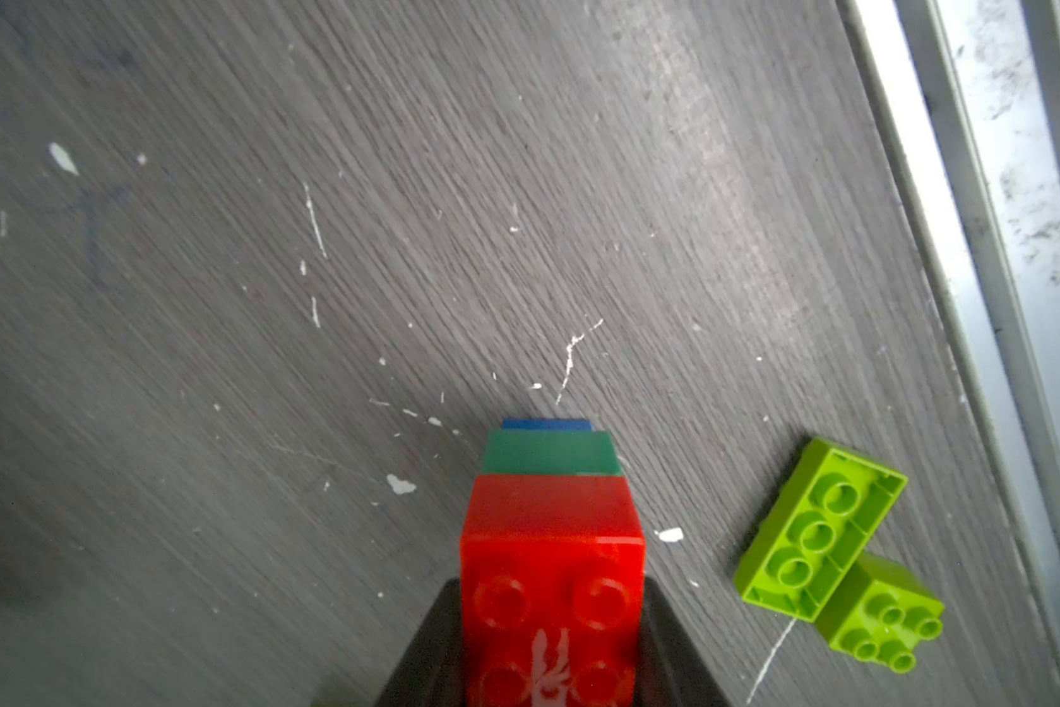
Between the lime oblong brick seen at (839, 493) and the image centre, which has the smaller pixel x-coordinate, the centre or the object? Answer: The centre
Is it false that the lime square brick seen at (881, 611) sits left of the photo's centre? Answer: Yes
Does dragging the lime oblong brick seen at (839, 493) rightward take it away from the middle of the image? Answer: Yes
